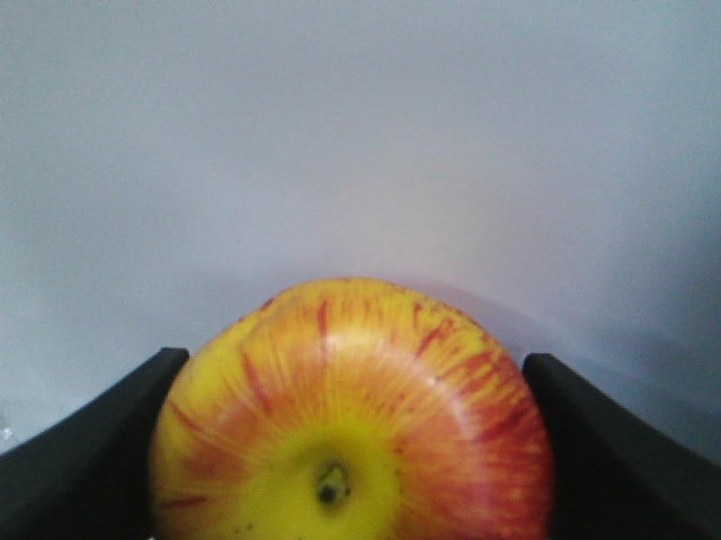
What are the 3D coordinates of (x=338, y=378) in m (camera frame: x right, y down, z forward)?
(-0.004, 0.020, 0.090)

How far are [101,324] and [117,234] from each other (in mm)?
27

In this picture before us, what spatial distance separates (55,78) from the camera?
13.5cm

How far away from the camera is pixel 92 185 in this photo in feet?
0.474

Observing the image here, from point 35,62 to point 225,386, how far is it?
0.317ft

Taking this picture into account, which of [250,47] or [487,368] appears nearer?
[487,368]

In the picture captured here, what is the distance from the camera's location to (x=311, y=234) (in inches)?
5.41

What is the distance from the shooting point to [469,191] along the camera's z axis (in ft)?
0.421

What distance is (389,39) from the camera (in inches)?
4.73

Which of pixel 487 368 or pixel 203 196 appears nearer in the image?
pixel 487 368

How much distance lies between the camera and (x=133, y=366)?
159 millimetres

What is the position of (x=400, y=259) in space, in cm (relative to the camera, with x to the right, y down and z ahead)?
(1.0, 0.1, 13.6)

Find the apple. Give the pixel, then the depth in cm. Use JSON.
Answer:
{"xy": [348, 416], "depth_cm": 8.9}

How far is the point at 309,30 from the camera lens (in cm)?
12.2

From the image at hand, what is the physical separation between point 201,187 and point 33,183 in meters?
0.045

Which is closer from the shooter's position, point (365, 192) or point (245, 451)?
point (245, 451)

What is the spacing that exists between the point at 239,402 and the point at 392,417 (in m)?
0.026

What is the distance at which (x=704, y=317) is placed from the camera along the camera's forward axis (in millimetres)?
128
